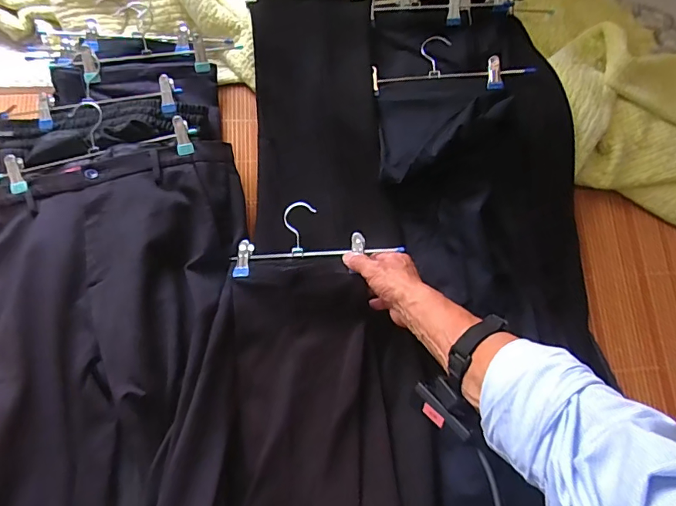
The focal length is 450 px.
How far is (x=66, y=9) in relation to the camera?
0.727m

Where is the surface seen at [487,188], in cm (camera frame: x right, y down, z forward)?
(20.9, -9.0, 62.6)

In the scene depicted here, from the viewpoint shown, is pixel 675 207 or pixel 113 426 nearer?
pixel 113 426

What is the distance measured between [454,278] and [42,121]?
26.62 inches

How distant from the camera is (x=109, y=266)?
597 millimetres

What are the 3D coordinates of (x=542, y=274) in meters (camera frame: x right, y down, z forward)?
(0.307, 0.032, 0.669)

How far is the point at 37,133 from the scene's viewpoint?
0.695 metres

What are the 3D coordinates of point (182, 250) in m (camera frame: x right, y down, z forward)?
(-0.223, -0.004, 0.640)

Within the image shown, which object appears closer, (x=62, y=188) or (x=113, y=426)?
(x=113, y=426)

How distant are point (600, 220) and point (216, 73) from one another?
667 millimetres

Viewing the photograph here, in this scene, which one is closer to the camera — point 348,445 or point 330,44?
point 348,445

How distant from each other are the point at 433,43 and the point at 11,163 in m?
0.663

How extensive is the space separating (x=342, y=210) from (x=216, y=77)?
0.307 meters

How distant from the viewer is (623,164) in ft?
2.317

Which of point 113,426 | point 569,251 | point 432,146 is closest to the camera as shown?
point 113,426

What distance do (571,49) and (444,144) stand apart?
12.44 inches

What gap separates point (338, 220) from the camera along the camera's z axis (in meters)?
0.677

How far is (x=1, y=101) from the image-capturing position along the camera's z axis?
2.410ft

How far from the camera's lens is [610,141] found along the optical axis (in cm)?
69.7

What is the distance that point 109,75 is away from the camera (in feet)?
2.276

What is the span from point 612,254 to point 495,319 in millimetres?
421

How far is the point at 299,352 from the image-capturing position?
606 millimetres

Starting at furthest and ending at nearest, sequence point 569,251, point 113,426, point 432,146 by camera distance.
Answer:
point 569,251 > point 432,146 > point 113,426
